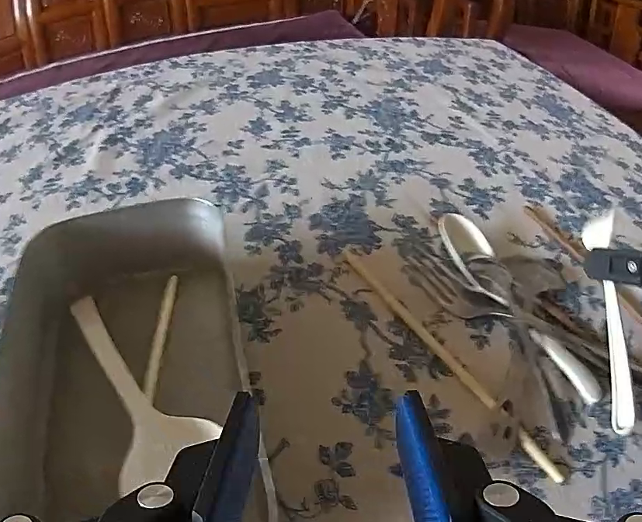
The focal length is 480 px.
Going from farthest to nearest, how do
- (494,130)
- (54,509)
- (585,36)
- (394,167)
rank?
(585,36), (494,130), (394,167), (54,509)

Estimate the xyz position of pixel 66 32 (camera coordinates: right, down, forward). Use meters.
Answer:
(-0.700, -0.638, 1.073)

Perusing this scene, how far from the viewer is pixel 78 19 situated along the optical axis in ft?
3.50

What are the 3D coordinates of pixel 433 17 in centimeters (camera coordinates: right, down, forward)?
(20.8, -46.1, 80.0)

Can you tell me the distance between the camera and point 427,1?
34.31 inches

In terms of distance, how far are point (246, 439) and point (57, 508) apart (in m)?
0.16

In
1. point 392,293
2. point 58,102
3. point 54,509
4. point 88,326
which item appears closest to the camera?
point 54,509

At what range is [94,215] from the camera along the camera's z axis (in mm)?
266

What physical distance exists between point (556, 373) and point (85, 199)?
0.38 m

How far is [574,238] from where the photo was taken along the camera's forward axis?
338mm

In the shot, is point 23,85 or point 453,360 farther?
point 23,85

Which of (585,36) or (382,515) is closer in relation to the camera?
(382,515)

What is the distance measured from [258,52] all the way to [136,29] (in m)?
0.72

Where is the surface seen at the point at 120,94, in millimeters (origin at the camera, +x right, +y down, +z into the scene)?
(-257, -216, 551)

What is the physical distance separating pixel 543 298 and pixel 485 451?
0.394 ft

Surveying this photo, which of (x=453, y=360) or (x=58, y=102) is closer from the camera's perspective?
(x=453, y=360)

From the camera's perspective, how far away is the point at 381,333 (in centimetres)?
26.9

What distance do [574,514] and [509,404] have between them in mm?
70

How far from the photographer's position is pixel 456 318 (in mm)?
278

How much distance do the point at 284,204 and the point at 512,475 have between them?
0.814 ft

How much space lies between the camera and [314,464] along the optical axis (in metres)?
0.21

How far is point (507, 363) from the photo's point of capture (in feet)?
0.83

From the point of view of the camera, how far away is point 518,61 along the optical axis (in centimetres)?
66.9
